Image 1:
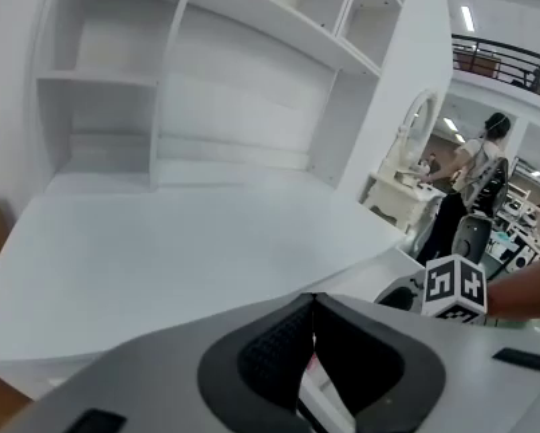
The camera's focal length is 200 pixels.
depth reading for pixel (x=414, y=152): 1.67 m
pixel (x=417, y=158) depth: 1.73 m
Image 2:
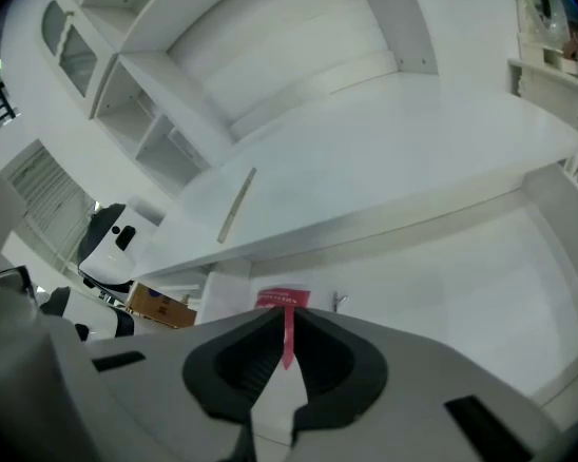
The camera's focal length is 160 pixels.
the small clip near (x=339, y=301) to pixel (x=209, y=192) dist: 0.35 m
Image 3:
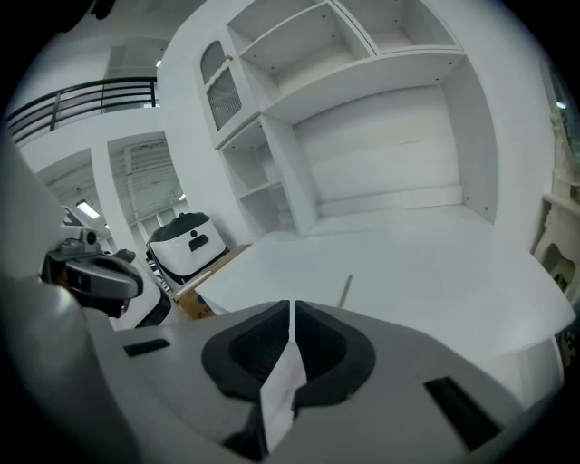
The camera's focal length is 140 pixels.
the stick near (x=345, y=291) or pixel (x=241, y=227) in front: the stick near (x=345, y=291)
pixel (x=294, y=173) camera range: 0.54 m
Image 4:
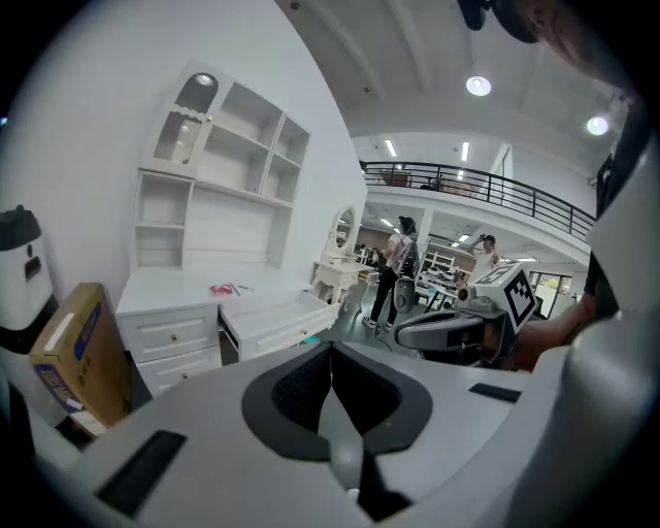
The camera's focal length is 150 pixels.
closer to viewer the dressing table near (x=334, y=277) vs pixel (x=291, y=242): pixel (x=291, y=242)
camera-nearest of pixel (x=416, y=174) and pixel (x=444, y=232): pixel (x=416, y=174)
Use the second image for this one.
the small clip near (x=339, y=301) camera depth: 0.20 m
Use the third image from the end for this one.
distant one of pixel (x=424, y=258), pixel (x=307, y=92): pixel (x=307, y=92)
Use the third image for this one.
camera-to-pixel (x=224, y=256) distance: 0.97 m
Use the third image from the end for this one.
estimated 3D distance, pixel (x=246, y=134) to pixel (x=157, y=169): 0.40 m
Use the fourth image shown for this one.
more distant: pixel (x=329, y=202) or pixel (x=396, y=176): pixel (x=396, y=176)
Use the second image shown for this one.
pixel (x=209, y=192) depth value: 0.34 m
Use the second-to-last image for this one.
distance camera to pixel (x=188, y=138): 0.99 m
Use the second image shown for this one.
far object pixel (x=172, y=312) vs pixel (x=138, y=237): pixel (x=138, y=237)
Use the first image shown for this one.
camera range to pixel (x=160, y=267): 0.31 m
